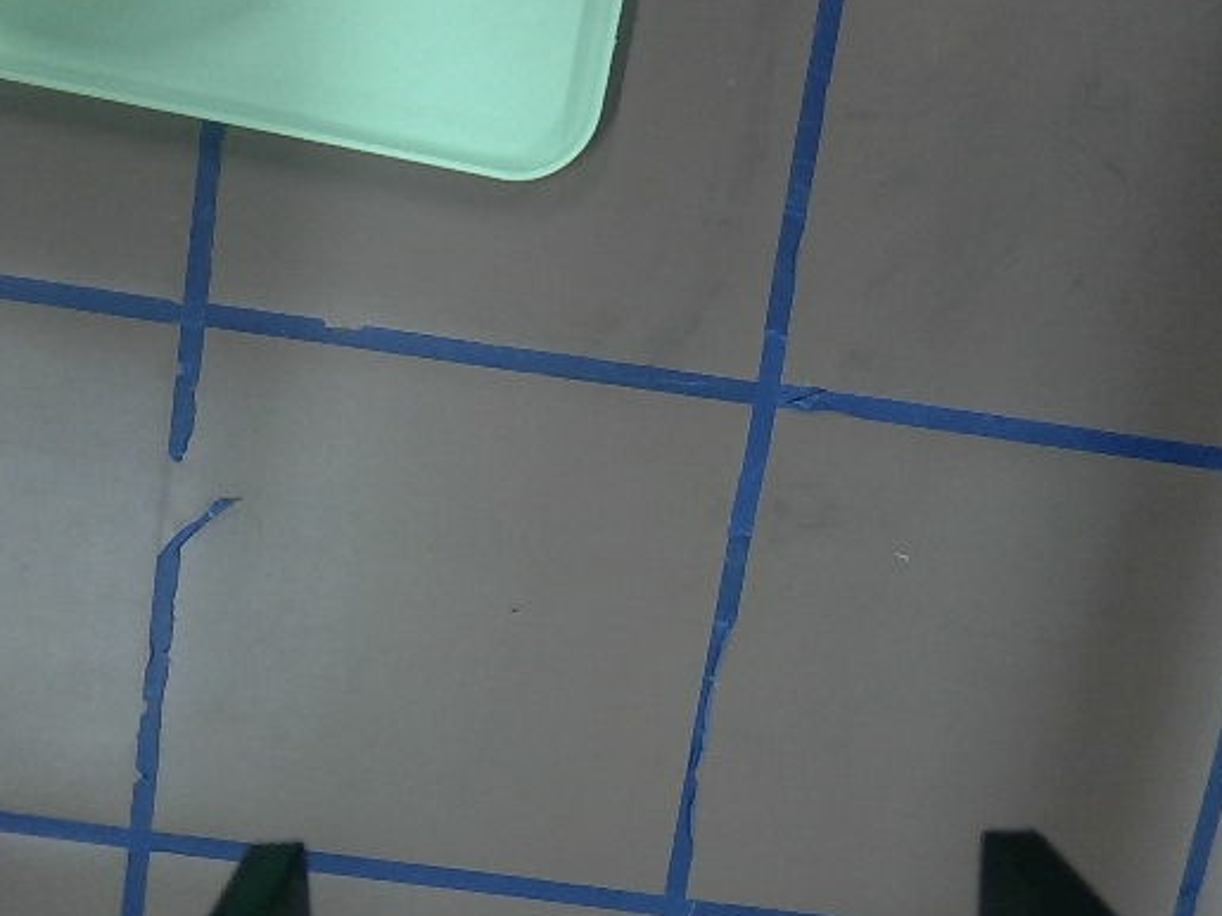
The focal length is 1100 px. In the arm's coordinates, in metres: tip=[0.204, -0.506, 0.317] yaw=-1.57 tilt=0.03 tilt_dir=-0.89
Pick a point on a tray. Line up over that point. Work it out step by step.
Tray: at (437, 29)
Going straight down, the gripper lands at: (570, 542)
Offset right in the image ~ -0.050 m
Offset up in the image ~ 0.210 m
Image right, in the arm's axes = (cos(yaw), sin(yaw)) = (cos(-1.57), sin(-1.57)) = (0.001, -1.000)
Image up, in the arm's axes = (-sin(yaw), cos(yaw)) = (1.000, 0.001)
Move = offset right * image right + offset up * image up = -0.050 * (0.001, -1.000) + 0.210 * (1.000, 0.001) = (0.210, 0.050) m
Goal = tip + move = (0.204, -0.506) + (0.210, 0.050) = (0.414, -0.456) m
Distance to move = sqrt(0.210**2 + 0.050**2) = 0.216 m
Lined up before moving (within 0.02 m)? 0.216 >= 0.02, so no
